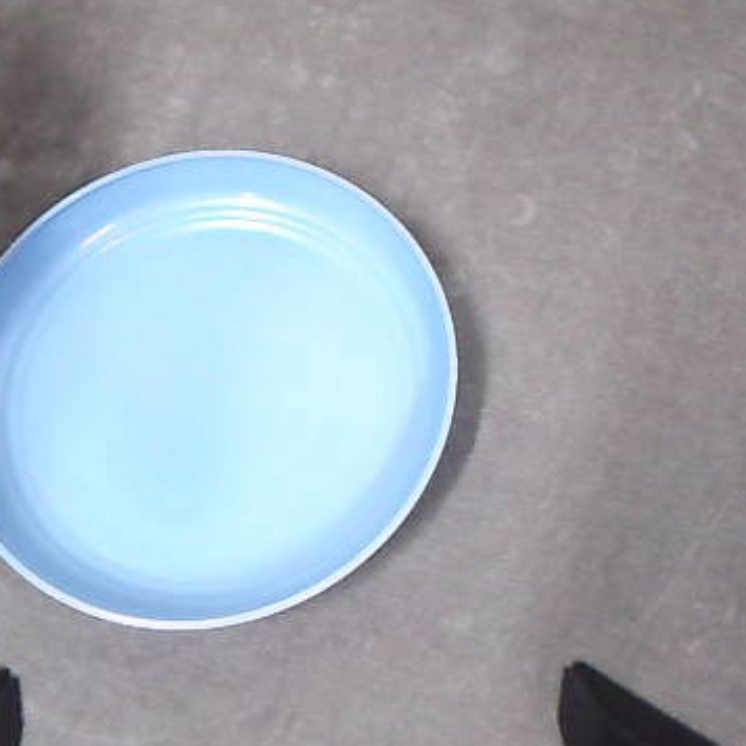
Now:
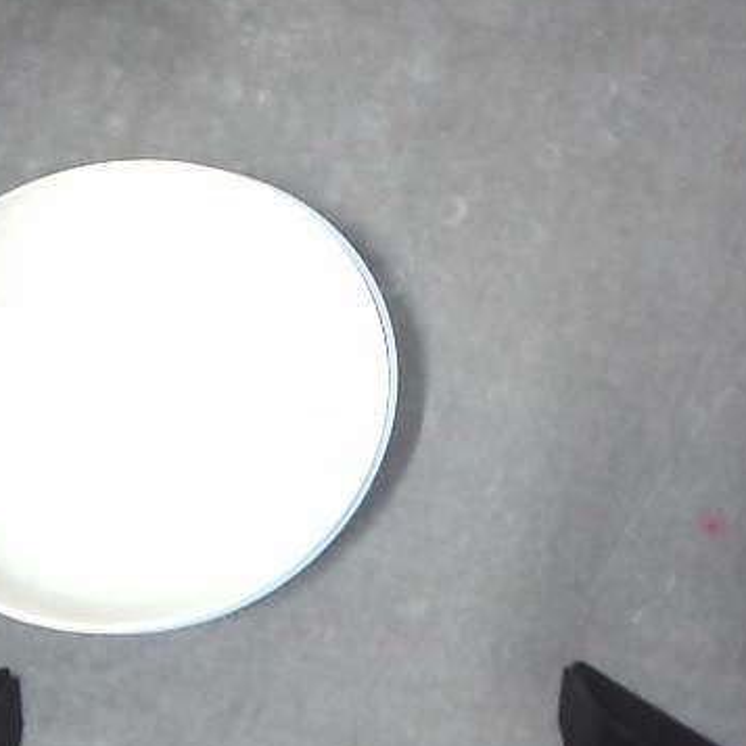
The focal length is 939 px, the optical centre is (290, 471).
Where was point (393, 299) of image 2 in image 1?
[454, 302]
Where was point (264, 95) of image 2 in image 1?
[329, 80]
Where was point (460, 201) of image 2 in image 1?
[529, 201]
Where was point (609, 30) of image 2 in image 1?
[695, 26]
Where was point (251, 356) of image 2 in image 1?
[303, 352]
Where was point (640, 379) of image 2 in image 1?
[709, 397]
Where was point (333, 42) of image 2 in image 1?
[404, 28]
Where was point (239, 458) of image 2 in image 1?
[285, 458]
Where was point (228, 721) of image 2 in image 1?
[262, 728]
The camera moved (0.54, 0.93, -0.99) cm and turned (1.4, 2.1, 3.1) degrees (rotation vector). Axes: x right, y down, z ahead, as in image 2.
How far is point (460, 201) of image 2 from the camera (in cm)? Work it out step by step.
Same point in image 1: (529, 201)
Lens distortion: small
Without the rotation = (529, 201) rotated by (-1.4, -2.1, -3.1) degrees = (477, 216)
Disparity in x = 477 − 460 = 17 px
Pixels from centre = 477 − 290 = 187 px
Depth = (focal length × move right − pixels from centre × move ahead) ÷ disparity = (939 × 0.54 − 187 × (-0.99)) ÷ 17 = (507.06 − (-185.13)) ÷ 17 = 692.19 ÷ 17 = 40.7 cm
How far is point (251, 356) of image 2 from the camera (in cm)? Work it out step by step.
Same point in image 1: (303, 352)
Lens distortion: small
Without the rotation = (303, 352) rotated by (-1.4, -2.1, -3.1) degrees = (263, 376)
Disparity in y = 376 − 356 = 20 px
Pixels from centre = 376 − 471 = -95 px
Depth = (focal length × move down − pixels from centre × move ahead) ÷ disparity = (939 × 0.93 − (-95) × (-0.99)) ÷ 20 = (873.27 − 94.05) ÷ 20 = 779.22 ÷ 20 = 39.0 cm
